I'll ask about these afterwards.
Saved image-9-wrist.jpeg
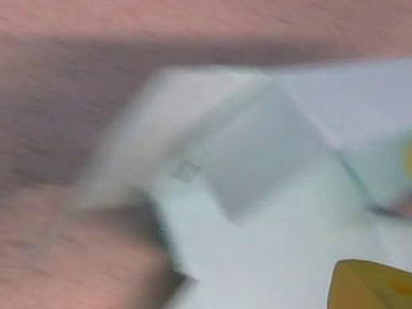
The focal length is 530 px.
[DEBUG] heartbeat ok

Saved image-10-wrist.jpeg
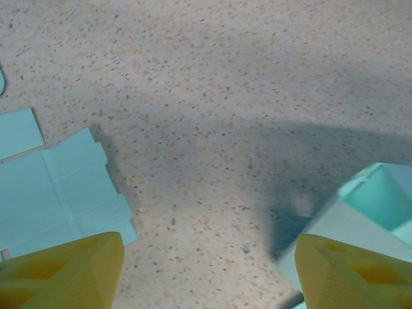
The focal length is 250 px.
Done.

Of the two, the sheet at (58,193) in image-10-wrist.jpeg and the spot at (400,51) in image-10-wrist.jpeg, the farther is the spot at (400,51) in image-10-wrist.jpeg.
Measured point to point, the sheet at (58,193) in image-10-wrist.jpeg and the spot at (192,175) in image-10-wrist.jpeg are 11 cm apart.
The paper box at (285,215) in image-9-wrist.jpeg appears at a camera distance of 32 cm.
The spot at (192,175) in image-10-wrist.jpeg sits 22 cm from the camera.
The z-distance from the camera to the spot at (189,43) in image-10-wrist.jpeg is 27 cm.
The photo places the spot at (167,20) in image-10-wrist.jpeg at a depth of 27 cm.
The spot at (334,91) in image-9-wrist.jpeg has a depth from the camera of 21 cm.
